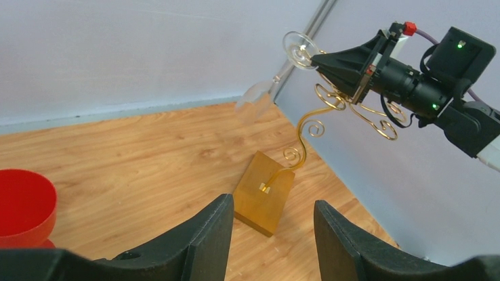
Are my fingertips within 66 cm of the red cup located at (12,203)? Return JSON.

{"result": true}

